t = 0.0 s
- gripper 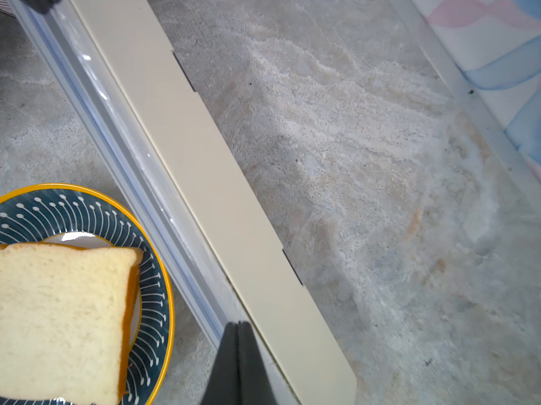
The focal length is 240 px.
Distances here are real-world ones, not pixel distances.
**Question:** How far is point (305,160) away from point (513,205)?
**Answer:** 8 inches.

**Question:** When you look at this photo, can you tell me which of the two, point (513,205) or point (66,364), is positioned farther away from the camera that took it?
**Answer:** Point (513,205).

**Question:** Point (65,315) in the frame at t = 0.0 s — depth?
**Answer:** 7 inches.

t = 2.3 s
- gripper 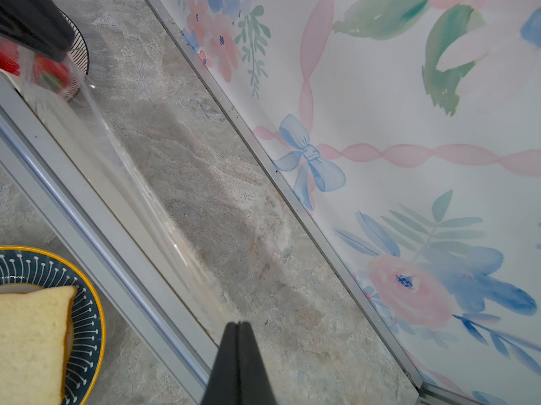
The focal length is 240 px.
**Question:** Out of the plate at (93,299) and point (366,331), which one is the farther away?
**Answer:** Point (366,331).

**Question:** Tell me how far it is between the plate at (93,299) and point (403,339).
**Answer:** 22 inches.

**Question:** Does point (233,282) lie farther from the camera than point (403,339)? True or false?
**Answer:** False.

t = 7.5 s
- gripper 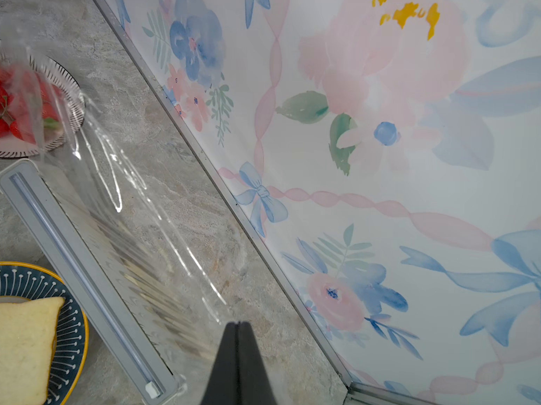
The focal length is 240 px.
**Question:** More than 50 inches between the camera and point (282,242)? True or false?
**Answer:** False.

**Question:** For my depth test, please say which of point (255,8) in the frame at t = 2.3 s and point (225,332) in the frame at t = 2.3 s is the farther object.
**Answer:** Point (255,8) in the frame at t = 2.3 s.

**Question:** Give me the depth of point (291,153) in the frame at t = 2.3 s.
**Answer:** 17 inches.

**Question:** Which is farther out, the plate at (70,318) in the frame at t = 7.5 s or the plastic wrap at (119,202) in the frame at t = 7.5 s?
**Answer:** The plastic wrap.

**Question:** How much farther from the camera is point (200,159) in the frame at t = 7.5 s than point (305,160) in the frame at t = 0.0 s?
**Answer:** 12 inches.

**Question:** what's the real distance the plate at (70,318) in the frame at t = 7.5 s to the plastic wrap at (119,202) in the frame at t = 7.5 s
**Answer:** 7 inches.

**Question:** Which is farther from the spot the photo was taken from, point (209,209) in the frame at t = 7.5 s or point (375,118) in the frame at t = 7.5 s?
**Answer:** Point (209,209) in the frame at t = 7.5 s.

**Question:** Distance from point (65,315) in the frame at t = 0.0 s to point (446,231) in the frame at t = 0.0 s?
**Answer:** 14 inches.

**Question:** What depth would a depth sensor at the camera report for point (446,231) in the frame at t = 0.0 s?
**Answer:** 10 inches.

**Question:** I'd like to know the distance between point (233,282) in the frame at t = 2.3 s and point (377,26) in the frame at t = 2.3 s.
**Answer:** 14 inches.

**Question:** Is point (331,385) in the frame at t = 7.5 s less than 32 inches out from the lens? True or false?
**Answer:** True.

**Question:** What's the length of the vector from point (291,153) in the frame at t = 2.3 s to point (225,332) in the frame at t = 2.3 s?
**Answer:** 15 inches.

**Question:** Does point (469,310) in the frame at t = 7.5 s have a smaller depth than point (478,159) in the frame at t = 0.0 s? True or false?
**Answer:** False.

